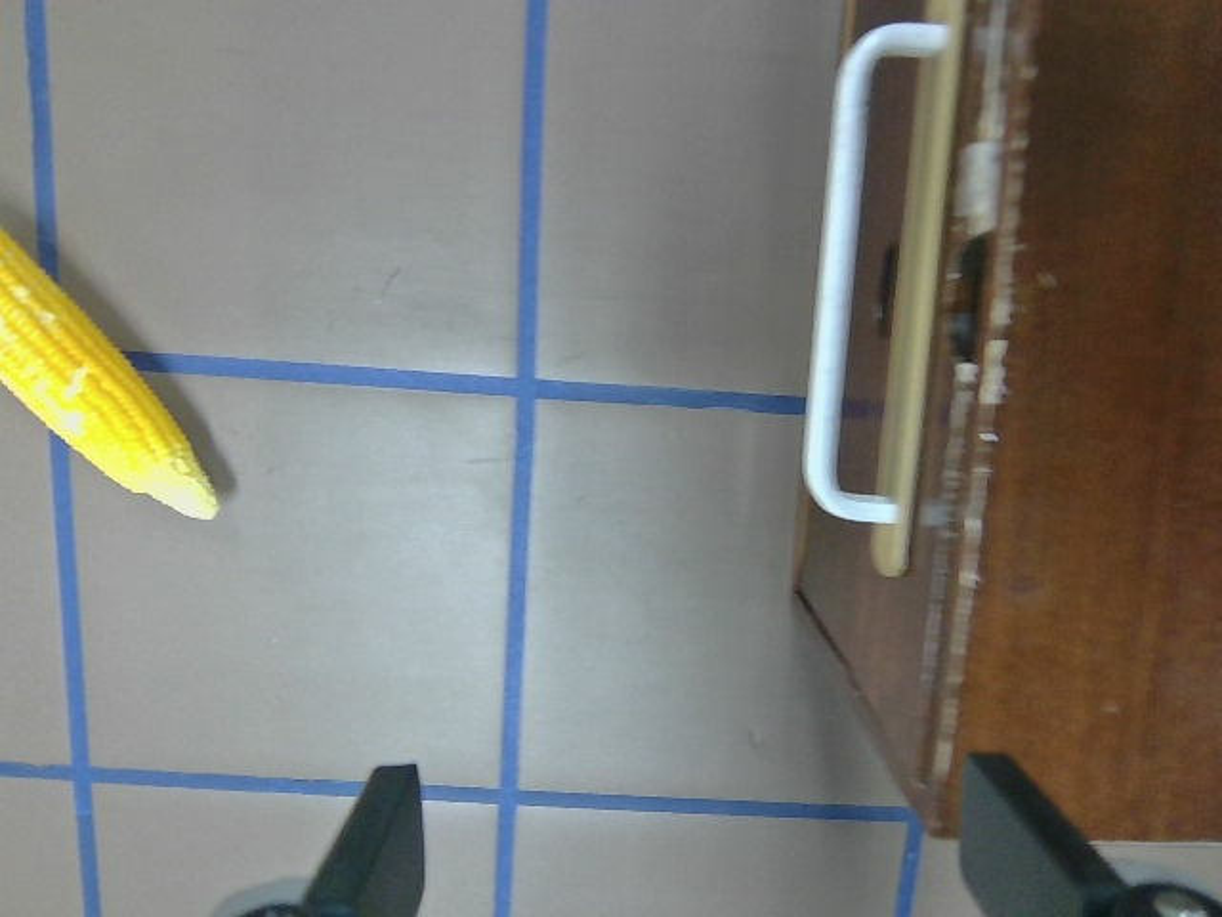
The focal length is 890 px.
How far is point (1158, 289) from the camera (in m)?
0.25
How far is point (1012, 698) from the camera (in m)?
0.28
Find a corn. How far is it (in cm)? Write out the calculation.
Location: (62, 367)
Edge pixels: (50, 427), (123, 357)
Apparent size = √((123 - 50)² + (427 - 357)²) = 101 px
Actual size ≈ 4.6 cm
Depth = focal length × actual size / apparent size = 890 × 4.6 / 101 = 40.5 cm
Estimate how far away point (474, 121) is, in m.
0.44
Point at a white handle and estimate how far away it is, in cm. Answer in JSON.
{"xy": [902, 39], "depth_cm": 28.4}
